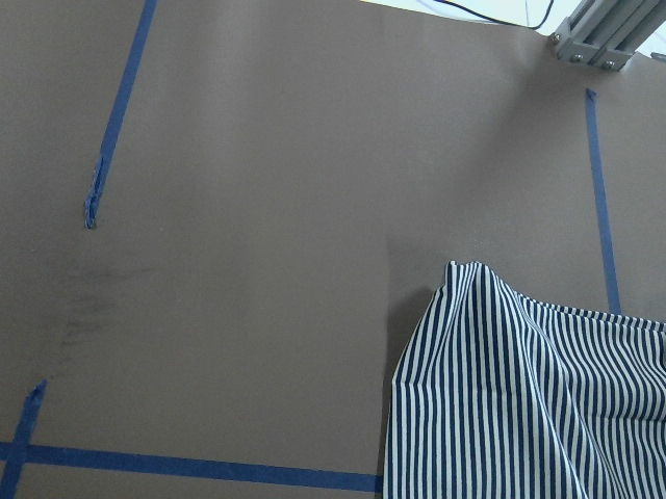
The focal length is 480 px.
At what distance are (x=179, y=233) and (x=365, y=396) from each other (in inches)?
6.79

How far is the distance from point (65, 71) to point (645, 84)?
1.698ft

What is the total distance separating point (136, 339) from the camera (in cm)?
31.6

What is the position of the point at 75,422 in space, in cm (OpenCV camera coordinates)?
(-15.7, 10.4, 29.4)

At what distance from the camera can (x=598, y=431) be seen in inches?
13.46

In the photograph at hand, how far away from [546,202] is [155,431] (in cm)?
34.0

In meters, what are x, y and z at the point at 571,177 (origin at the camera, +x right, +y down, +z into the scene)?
(0.204, -0.064, 0.414)

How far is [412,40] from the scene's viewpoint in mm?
439

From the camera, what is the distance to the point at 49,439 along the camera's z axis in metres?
0.29

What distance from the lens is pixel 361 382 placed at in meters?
0.33

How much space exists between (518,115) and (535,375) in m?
0.23

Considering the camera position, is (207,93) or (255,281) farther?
(207,93)

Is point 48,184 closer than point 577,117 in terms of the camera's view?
Yes

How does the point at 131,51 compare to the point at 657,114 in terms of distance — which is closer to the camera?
the point at 131,51

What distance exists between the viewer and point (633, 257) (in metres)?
0.39

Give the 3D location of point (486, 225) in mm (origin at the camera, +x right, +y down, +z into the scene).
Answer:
(122, -22, 385)

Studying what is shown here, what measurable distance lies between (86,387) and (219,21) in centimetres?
30.8

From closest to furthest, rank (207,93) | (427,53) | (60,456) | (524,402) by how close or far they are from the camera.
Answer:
(60,456)
(524,402)
(207,93)
(427,53)

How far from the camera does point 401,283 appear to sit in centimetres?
35.8

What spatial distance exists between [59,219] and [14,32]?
170mm

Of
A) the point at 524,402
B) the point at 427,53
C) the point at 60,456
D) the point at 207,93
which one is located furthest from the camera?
the point at 427,53

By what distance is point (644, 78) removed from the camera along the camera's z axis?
46.6 cm

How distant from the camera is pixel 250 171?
0.37 metres
